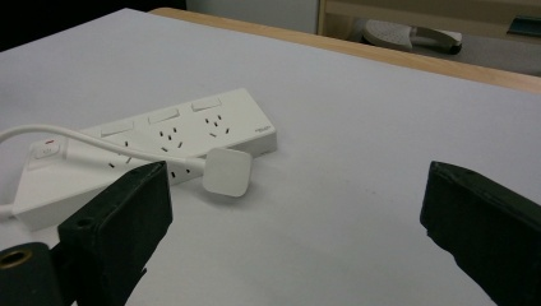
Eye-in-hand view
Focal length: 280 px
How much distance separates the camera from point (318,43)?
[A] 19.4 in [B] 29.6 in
[A]
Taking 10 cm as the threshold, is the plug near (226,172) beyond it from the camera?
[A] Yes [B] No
[A]
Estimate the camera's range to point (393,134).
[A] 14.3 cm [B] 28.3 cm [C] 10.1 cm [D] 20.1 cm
[B]
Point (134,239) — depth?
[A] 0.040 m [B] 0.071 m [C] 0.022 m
[B]
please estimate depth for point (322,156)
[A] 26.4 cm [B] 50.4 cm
[A]
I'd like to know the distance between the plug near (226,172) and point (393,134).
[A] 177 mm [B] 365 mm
[A]
